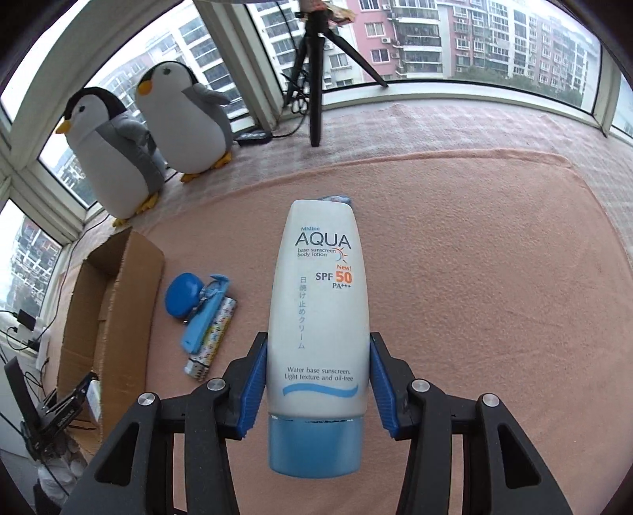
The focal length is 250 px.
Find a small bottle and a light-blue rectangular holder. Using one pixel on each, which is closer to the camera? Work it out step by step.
Small bottle: pixel (317, 374), depth ≈ 9.3 cm
Light-blue rectangular holder: pixel (198, 324), depth ≈ 20.1 cm
Depths: 9.3 < 20.1
Closer: small bottle
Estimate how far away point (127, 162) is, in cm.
29.6
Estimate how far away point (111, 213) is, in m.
0.358
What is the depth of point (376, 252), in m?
0.205
